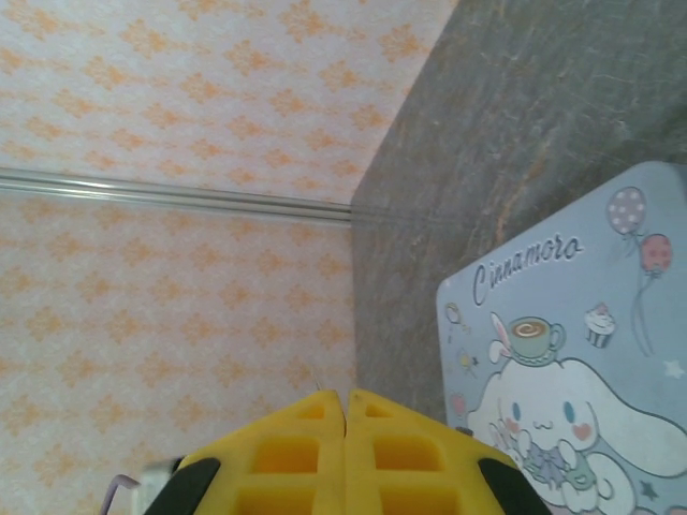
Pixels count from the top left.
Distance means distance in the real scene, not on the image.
**Question:** Any idea how far the point at [662, 465] is from the point at [538, 191]?
**Answer:** roughly 8.4 inches

**Question:** Any idea how far the point at [47, 86] is from the point at [351, 62]?
**Answer:** roughly 16.8 inches

**Question:** Any idea how far the point at [279, 293] is from the point at [508, 252]?
**Answer:** roughly 25.7 inches

**Question:** what is distance of the point at [215, 59] to the camera
**Answer:** Estimated at 21.5 inches.

**Question:** Tell me which of the point at [508, 252] and the point at [351, 62] sits nearer to the lens.
**Answer:** I'd say the point at [508, 252].

**Question:** Distance of the point at [662, 465] from the lens?
**Answer:** I'd estimate 5.2 inches.

